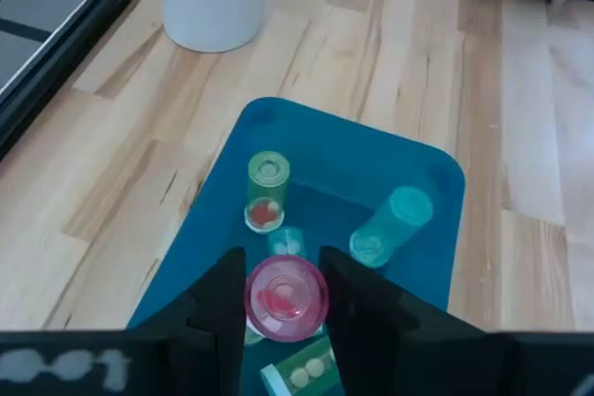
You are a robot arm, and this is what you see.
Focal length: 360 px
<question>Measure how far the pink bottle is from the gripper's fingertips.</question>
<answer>Roughly 1.6 cm.</answer>
